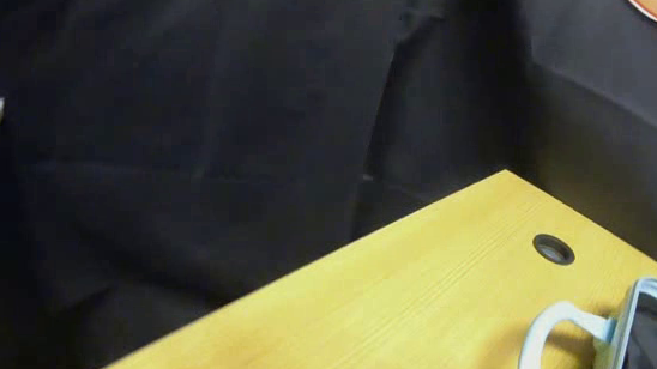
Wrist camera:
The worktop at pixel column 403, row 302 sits 263 millimetres from the camera.
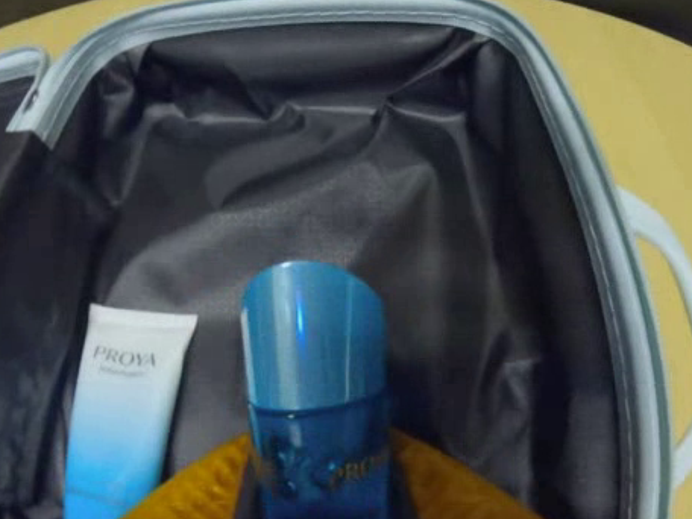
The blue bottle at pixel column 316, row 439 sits 107 millimetres from the camera.
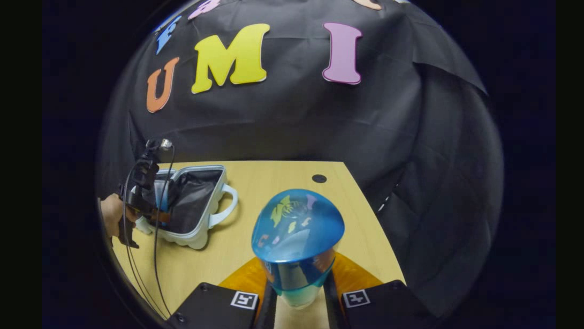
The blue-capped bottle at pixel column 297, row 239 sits 60 millimetres from the camera.
